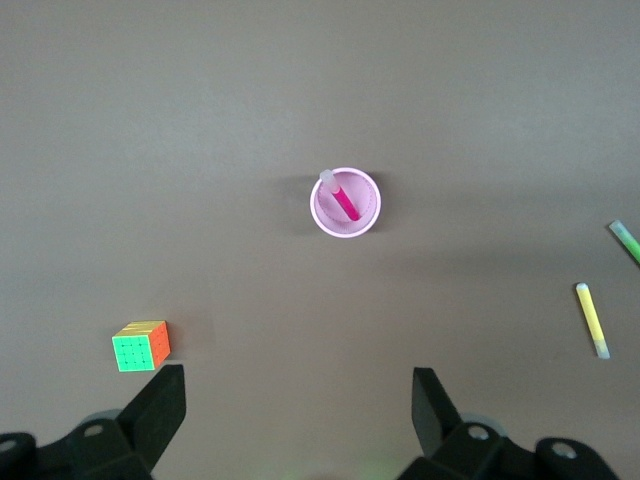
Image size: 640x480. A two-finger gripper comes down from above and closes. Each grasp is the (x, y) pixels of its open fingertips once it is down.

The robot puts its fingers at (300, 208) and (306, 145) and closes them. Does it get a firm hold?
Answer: No

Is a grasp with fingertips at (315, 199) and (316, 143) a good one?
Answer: No

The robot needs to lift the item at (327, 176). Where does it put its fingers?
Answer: [[324, 234], [326, 166]]

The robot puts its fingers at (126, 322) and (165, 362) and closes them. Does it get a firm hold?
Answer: Yes

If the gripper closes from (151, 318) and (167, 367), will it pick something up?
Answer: Yes

